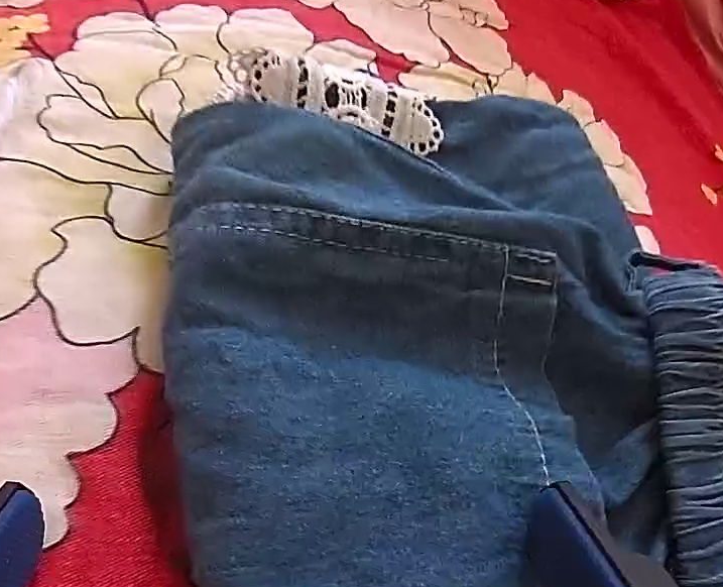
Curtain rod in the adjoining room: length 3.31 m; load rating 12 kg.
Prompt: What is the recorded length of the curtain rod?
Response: The recorded length of the curtain rod is 3.31 m.

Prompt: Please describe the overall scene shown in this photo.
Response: A folded blue denim garment with an elasticated waistband lies on a red fabric decorated with large pale flowers. A piece of white lace shows from behind the top of the garment. The dark blue tips of a gripper are visible at the lower part of the view.

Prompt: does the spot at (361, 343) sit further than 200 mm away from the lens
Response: No.

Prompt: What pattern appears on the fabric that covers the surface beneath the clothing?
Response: The fabric bears a pattern of large pale flowers with dark outlines on a red background.

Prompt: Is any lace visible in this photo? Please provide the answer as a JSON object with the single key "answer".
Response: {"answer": "yes"}

